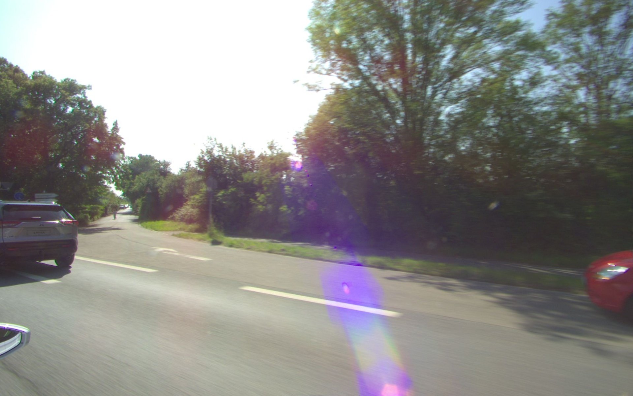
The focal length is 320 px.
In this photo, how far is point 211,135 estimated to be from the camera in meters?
26.0

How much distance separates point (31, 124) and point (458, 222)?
32.8 meters

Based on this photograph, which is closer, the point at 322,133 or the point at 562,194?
the point at 562,194

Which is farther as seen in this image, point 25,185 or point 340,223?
point 25,185

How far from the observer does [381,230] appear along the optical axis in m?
14.0

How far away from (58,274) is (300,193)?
1252 centimetres

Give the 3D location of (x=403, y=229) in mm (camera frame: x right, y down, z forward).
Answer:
(3582, 1003, 13427)

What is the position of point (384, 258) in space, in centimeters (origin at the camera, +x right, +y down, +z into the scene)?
(209, 162, 1005)

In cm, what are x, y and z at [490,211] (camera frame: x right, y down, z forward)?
(646, 26, 1203)

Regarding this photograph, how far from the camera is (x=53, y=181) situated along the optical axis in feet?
90.3

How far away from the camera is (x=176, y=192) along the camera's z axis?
38686mm

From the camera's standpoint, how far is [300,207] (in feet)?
59.0

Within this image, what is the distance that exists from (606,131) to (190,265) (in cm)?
1382

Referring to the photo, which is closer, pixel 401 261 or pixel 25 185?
pixel 401 261

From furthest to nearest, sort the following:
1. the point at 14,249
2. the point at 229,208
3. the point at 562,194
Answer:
1. the point at 229,208
2. the point at 562,194
3. the point at 14,249

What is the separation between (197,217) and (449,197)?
65.5 ft

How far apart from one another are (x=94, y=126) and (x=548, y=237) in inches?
1365

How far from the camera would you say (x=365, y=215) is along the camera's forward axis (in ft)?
47.7

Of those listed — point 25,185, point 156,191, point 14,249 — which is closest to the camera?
point 14,249

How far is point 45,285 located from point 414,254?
10657 mm

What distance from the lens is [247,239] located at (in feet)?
51.4

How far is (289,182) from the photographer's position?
19.7 m

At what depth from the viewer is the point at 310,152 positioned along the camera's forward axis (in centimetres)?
1665
